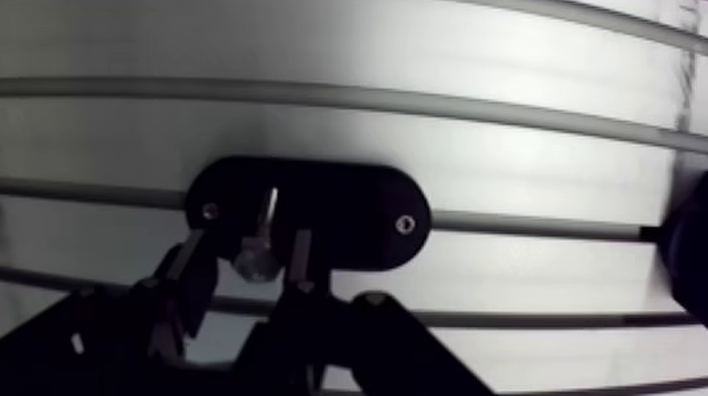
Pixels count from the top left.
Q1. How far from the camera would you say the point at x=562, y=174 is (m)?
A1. Looks like 0.219 m.

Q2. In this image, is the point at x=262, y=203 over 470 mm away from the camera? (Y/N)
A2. N

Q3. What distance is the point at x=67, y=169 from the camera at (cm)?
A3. I'd say 21.2 cm.

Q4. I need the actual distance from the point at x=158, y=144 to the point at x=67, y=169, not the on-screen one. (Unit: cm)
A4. Close to 5.0 cm.

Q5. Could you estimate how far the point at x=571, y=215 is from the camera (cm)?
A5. Close to 22.4 cm.

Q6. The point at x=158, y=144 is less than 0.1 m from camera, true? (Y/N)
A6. N

